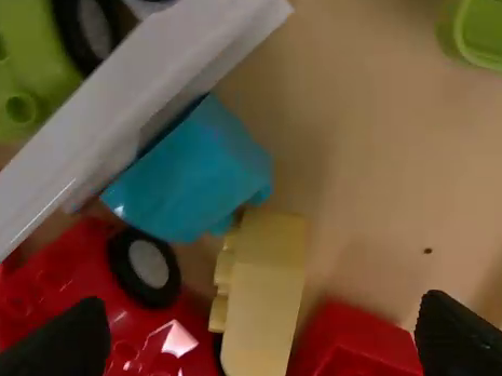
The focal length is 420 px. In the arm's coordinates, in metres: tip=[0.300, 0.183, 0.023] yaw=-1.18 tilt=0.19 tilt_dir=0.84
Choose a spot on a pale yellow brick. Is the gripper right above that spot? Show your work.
Pale yellow brick: pixel (269, 301)
Going straight down, the gripper lands at: (268, 281)
Error right in the picture ≈ 0.000 m
Error up in the picture ≈ -0.005 m
Picture right, in the arm's axes = (cos(yaw), sin(yaw)) = (cos(-1.18), sin(-1.18)) = (0.381, -0.925)
Picture up, in the arm's axes = (-sin(yaw), cos(yaw)) = (0.925, 0.381)
Move = error right × picture right + error up × picture up = 0.000 × (0.381, -0.925) + (-0.005) × (0.925, 0.381) = (-0.005, -0.002) m
Goal = tip + move = (0.300, 0.183) + (-0.005, -0.002) = (0.295, 0.181) m
Distance to move = √((-0.005)² + (-0.002)²) = 0.005 m
Lined up (within 0.02 m)? 0.005 < 0.02, so yes
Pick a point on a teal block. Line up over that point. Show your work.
Teal block: pixel (190, 172)
Going straight down, the gripper lands at: (268, 281)
Error right in the picture ≈ -0.020 m
Error up in the picture ≈ 0.029 m
Picture right, in the arm's axes = (cos(yaw), sin(yaw)) = (cos(-1.18), sin(-1.18)) = (0.381, -0.925)
Picture up, in the arm's axes = (-sin(yaw), cos(yaw)) = (0.925, 0.381)
Move = error right × picture right + error up × picture up = -0.020 × (0.381, -0.925) + 0.029 × (0.925, 0.381) = (0.019, 0.030) m
Goal = tip + move = (0.300, 0.183) + (0.019, 0.030) = (0.319, 0.213) m
Distance to move = √(0.019² + 0.030²) = 0.036 m
Lined up before the move (within 0.02 m)? 0.036 ≥ 0.02, so no
